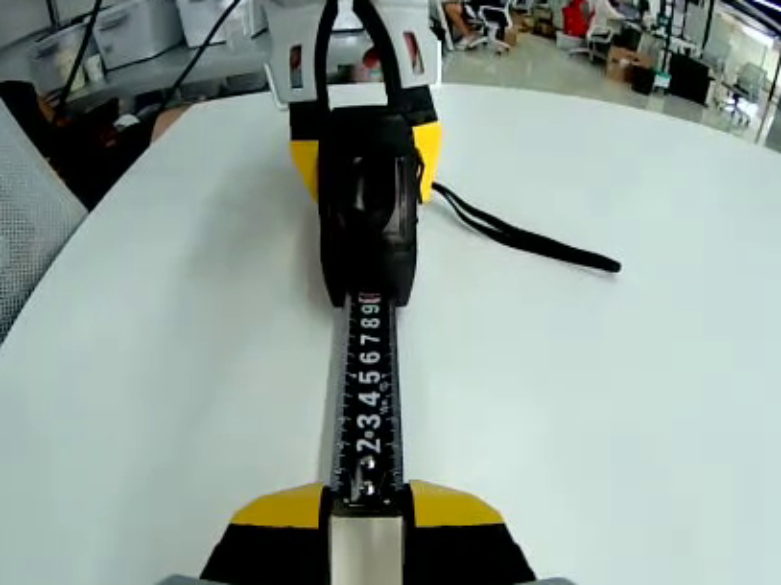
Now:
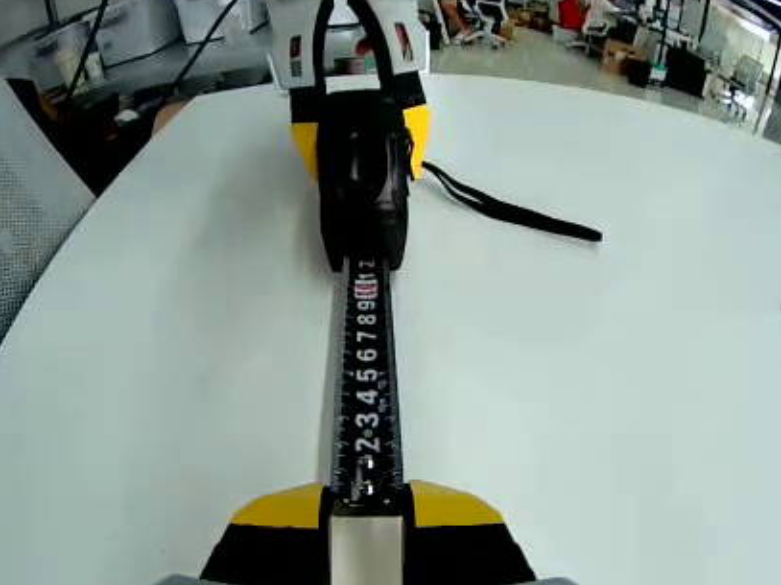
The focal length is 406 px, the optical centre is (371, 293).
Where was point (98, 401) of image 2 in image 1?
[91, 432]
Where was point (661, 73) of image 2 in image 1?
[664, 81]
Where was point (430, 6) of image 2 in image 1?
[435, 12]
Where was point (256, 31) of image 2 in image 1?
[257, 36]
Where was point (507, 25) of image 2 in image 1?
[511, 31]
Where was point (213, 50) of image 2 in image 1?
[214, 55]
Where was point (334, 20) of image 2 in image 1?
[338, 25]
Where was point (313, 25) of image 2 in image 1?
[315, 34]
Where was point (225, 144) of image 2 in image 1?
[224, 155]
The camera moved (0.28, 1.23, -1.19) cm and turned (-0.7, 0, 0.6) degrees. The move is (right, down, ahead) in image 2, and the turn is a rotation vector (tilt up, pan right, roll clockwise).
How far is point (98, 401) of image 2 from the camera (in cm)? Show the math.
In image 1: (91, 432)
Lens distortion: too large to triangulate
Estimated depth ≈ 16.8 cm
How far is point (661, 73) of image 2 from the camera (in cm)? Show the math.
In image 1: (664, 81)
Lens distortion: too large to triangulate
Estimated depth ≈ 309.9 cm
